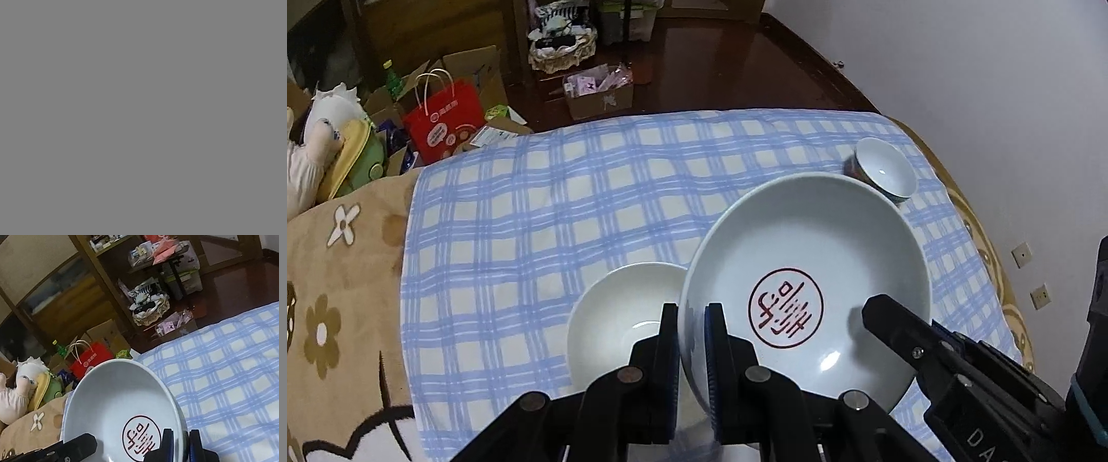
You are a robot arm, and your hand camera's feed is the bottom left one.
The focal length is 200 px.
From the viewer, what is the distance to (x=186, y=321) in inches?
44.80

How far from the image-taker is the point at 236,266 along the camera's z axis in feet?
5.711

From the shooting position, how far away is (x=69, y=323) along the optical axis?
148.4 centimetres

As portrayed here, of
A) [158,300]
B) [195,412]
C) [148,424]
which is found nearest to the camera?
[148,424]

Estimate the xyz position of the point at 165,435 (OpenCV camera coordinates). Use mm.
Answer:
(14, 51, 106)

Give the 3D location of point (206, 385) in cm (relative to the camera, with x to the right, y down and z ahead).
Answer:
(12.3, 6.8, 34.2)

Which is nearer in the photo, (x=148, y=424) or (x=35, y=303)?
(x=148, y=424)

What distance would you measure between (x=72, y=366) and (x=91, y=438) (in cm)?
97.9

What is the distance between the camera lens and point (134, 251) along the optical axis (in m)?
1.234

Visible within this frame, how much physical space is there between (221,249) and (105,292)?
5.121 ft

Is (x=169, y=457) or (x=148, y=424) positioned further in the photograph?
(x=148, y=424)

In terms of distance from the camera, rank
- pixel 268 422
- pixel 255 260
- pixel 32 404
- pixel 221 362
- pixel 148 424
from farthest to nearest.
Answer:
pixel 255 260 > pixel 32 404 > pixel 221 362 > pixel 268 422 > pixel 148 424

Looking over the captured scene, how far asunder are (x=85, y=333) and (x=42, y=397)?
0.660 meters

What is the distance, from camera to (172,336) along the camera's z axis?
1174 millimetres

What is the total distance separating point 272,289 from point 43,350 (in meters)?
1.969

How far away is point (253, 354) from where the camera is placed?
0.336m

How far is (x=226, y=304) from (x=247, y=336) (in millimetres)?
1043

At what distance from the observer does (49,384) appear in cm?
87.2

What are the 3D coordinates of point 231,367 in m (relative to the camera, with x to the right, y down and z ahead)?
(0.175, 0.033, 0.341)

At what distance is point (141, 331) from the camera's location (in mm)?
1367

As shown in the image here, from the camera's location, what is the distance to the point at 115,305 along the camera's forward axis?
4.522 ft

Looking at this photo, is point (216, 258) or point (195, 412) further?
point (216, 258)

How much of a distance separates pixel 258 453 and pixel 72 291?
4.765 ft
